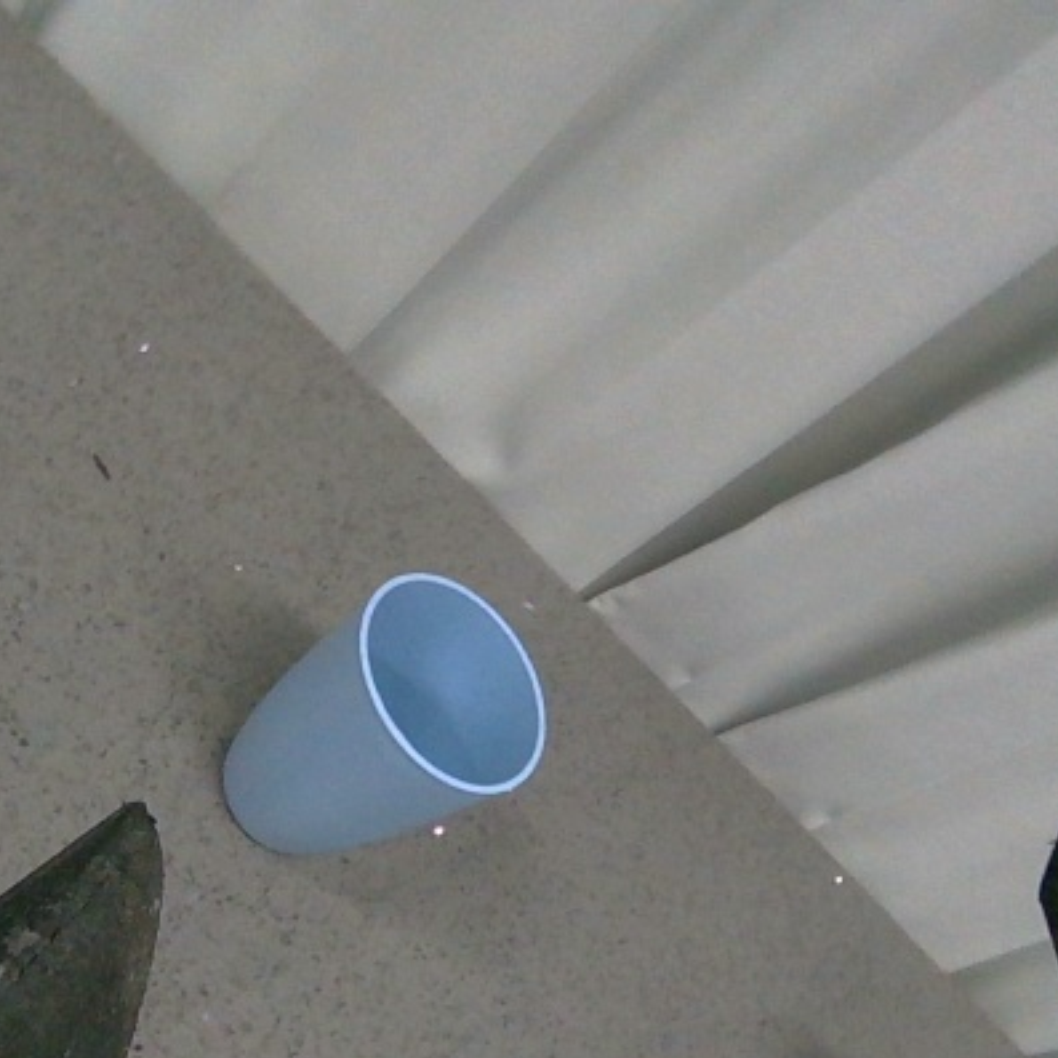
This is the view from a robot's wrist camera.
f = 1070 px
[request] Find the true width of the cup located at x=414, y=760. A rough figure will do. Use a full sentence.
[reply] The span of the cup located at x=414, y=760 from edge to edge is 7 cm.
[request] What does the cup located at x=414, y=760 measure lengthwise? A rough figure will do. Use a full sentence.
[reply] Judging from the image, the cup located at x=414, y=760 is about 11 cm long.
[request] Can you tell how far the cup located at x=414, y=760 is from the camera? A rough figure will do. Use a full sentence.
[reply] The cup located at x=414, y=760 has a depth from the camera of 31 cm.
